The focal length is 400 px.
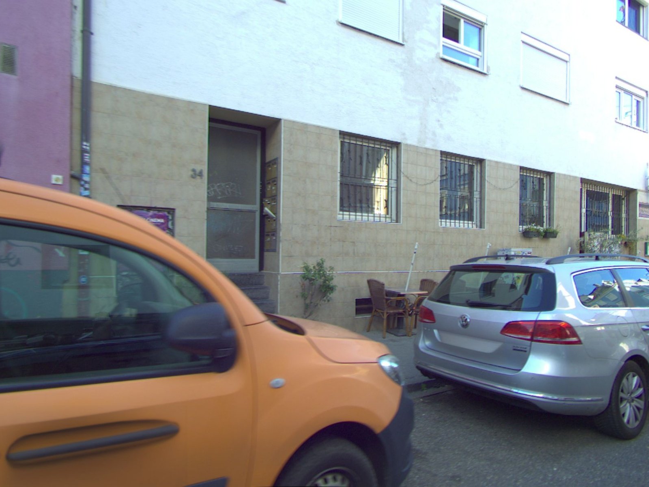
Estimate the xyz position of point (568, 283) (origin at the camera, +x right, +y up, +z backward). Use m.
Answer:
(2.04, -0.33, -3.45)

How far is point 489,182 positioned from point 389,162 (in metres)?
2.74

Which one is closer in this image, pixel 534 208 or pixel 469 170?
pixel 469 170

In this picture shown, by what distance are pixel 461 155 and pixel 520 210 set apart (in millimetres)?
3240

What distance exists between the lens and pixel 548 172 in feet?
33.8

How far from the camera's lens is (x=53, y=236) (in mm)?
1384

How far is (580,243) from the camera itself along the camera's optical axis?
34.6ft

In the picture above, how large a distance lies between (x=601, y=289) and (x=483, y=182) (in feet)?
18.0

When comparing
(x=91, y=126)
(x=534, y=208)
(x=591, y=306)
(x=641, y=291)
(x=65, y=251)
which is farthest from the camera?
(x=534, y=208)

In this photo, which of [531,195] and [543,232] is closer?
[543,232]

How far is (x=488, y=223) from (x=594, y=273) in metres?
5.35

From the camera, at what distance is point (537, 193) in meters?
10.5

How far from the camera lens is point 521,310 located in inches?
129

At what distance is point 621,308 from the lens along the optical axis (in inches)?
142

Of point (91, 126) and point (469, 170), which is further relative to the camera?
point (469, 170)

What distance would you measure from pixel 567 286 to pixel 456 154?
5.79 metres

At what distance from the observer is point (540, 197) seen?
10.3 meters

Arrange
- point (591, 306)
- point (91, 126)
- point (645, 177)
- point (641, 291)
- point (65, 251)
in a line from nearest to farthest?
point (65, 251) → point (591, 306) → point (641, 291) → point (91, 126) → point (645, 177)

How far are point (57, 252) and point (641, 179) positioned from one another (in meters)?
16.1

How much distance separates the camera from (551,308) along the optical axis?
3216 millimetres

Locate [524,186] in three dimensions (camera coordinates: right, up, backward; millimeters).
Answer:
(5251, 1432, -10752)

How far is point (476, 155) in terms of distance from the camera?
8.83 metres

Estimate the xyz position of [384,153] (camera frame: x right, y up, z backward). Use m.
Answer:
(1.14, 1.65, -7.69)
